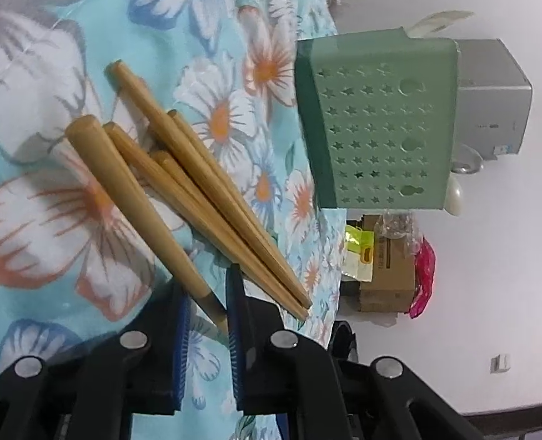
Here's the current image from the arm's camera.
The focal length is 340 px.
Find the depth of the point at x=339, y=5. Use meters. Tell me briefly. The point at x=339, y=5 has a depth from the camera of 1.839m.
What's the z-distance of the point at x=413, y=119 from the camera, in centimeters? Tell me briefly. In camera coordinates, the point at x=413, y=119 has a depth of 26.4cm.
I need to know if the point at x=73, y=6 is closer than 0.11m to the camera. Yes
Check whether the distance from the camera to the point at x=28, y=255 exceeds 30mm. Yes
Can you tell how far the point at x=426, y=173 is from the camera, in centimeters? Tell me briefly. The point at x=426, y=173 sits 30.6cm from the camera.
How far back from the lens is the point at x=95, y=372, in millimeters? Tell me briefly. In camera coordinates, the point at x=95, y=372 has a depth of 62mm.
